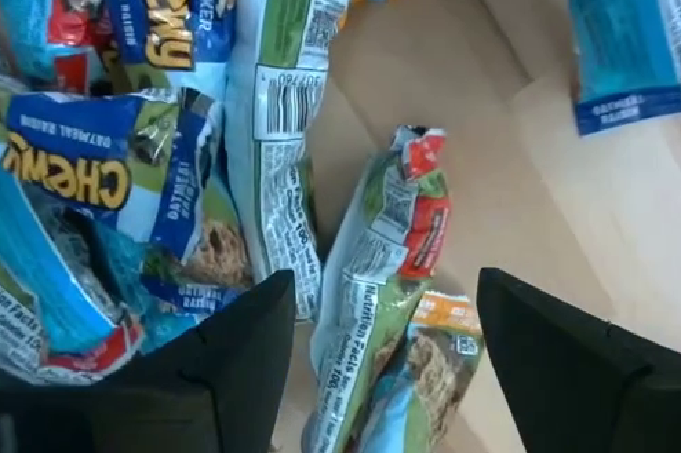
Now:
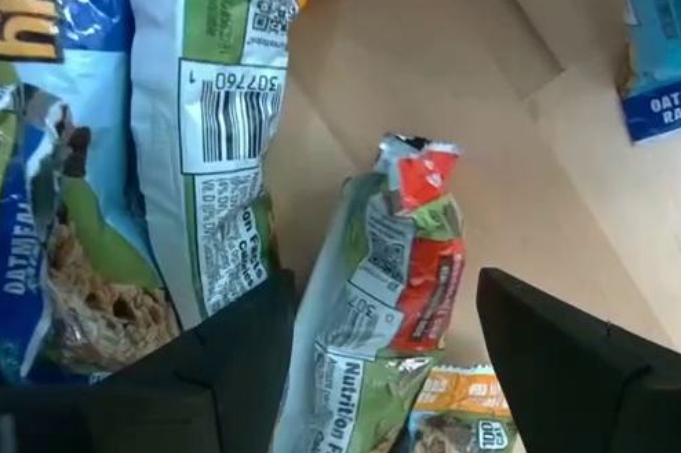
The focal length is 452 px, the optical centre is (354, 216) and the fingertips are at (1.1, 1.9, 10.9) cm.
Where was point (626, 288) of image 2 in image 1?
[571, 245]
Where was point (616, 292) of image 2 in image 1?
[563, 247]
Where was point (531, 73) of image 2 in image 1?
[509, 81]
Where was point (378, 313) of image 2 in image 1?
[390, 249]
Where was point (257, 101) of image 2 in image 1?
[305, 93]
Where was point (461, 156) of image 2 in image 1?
[447, 138]
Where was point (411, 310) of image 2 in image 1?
[413, 247]
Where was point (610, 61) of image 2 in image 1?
[566, 75]
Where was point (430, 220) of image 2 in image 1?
[429, 185]
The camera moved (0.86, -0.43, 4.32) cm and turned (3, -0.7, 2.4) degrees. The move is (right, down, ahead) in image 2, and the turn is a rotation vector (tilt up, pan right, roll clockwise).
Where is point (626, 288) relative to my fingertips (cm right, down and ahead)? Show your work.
Same point in image 1: (571, 245)
Lens distortion: small
With the camera's turn undone = (571, 245) rotated by (-3, 0.7, -2.4) degrees = (580, 260)
Shift in x = 580 - 626 = -46 px
Pixels from centre = 580 - 354 = 226 px
Depth = (focal length * move right - pixels from centre * move ahead) / shift = (452 * 0.86 - 226 * 4.32) / (-46) = (388.72 - 976.32) / (-46) = -587.6 / (-46) = 12.8 cm
Right of the camera = (x - centre x) * depth / focal length = (626 - 354) * 12.8 / 452 = 7.7 cm
Down from the camera = (y - centre y) * depth / focal length = (288 - 216) * 12.8 / 452 = 2.0 cm
Offset = (right, down, depth) - fingertips = (7.7, 2.0, 12.8) - (1.1, 1.9, 10.9) = (6.6, 0.1, 1.9) cm
Would closing now pinch that exact spot? no
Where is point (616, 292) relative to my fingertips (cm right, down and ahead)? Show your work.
Same point in image 1: (563, 247)
Lens distortion: small
With the camera's turn undone = (563, 247) rotated by (-3, 0.7, -2.4) degrees = (572, 262)
Shift in x = 572 - 616 = -44 px
Pixels from centre = 572 - 354 = 218 px
Depth = (focal length * move right - pixels from centre * move ahead) / shift = (452 * 0.86 - 218 * 4.32) / (-44) = (388.72 - 941.76) / (-44) = -553.04 / (-44) = 12.6 cm
Right of the camera = (x - centre x) * depth / focal length = (616 - 354) * 12.6 / 452 = 7.3 cm
Down from the camera = (y - centre y) * depth / focal length = (292 - 216) * 12.6 / 452 = 2.1 cm
Offset = (right, down, depth) - fingertips = (7.3, 2.1, 12.6) - (1.1, 1.9, 10.9) = (6.2, 0.2, 1.7) cm
Would closing now pinch that exact spot? no
